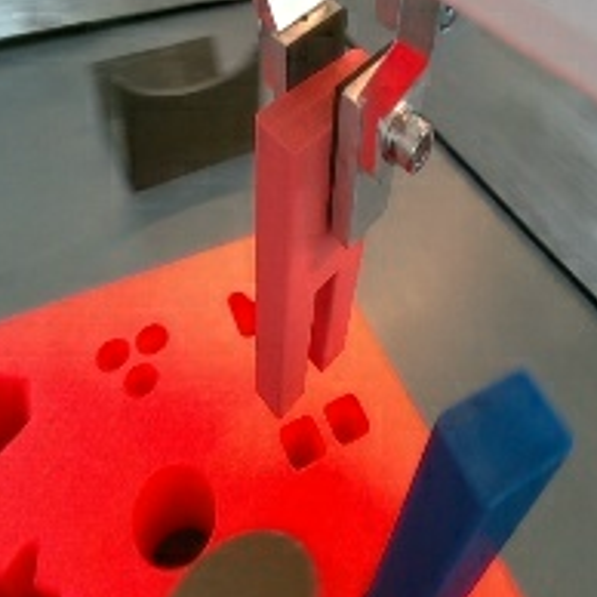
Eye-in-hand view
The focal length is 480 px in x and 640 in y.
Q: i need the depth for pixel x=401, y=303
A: 0.354 m
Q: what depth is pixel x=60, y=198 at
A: 0.380 m
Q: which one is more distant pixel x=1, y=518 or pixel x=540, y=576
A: pixel x=540, y=576
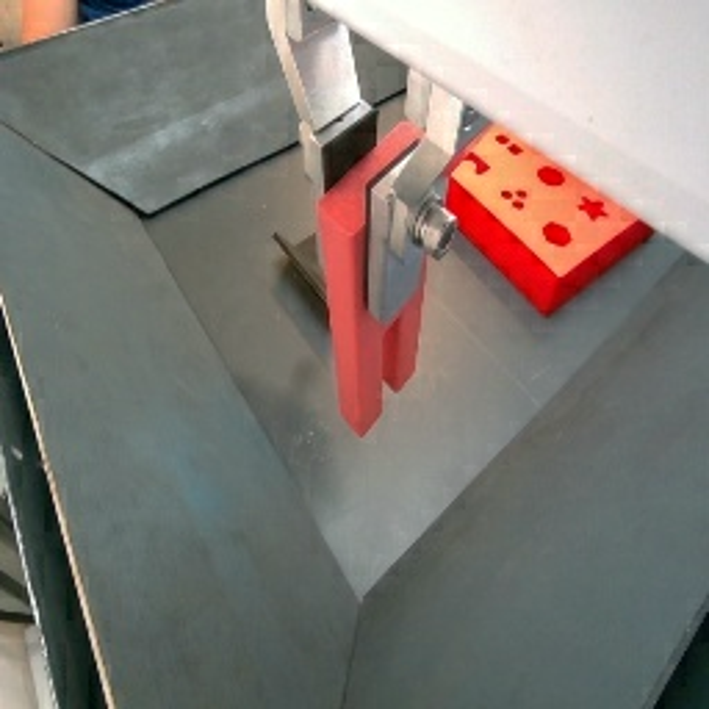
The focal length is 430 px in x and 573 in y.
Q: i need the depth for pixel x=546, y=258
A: 0.502 m
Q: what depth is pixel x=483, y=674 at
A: 0.239 m
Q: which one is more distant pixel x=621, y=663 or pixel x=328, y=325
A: pixel x=328, y=325
